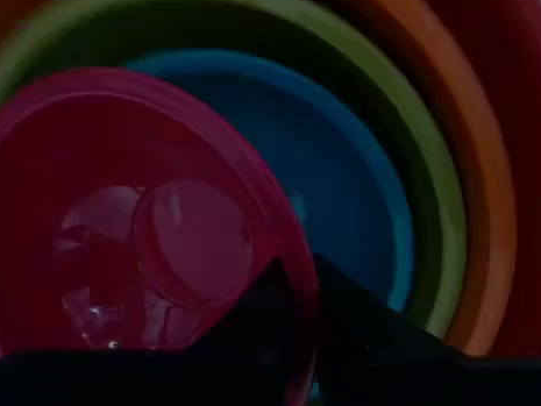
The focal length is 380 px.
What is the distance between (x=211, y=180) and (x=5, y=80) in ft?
0.318

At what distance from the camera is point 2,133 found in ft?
0.368

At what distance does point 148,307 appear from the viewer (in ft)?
0.428

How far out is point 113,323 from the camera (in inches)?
5.16

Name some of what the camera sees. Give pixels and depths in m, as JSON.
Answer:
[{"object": "pink bowl", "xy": [118, 225], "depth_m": 0.130}]

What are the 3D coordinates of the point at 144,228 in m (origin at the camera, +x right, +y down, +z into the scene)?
(-0.044, 0.009, 0.130)

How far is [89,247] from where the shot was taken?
0.131m

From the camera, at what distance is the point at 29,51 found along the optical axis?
0.141 m

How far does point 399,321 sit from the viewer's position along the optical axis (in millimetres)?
68

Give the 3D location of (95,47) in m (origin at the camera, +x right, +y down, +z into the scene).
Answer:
(-0.069, -0.062, 0.147)

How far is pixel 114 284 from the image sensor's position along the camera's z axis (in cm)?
13.1

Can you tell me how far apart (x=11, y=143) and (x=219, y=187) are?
66mm

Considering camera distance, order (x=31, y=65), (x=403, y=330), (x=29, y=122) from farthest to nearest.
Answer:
(x=31, y=65) > (x=29, y=122) > (x=403, y=330)

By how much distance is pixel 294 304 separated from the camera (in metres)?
0.078

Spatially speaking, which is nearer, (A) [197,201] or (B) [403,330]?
(B) [403,330]

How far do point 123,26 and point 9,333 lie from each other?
11.8 cm

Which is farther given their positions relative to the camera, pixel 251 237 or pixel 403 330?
pixel 251 237

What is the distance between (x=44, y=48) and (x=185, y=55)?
0.054 meters
